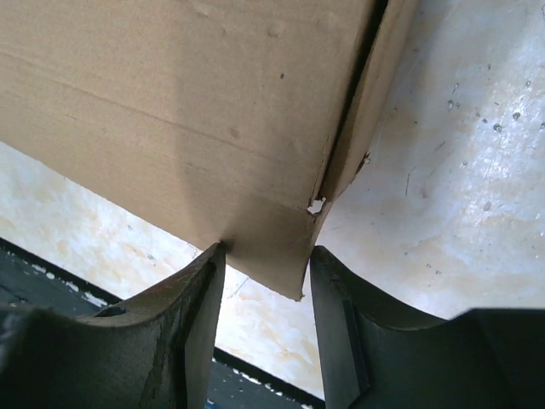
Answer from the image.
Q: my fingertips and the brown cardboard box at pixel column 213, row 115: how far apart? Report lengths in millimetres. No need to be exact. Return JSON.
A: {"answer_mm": 62}
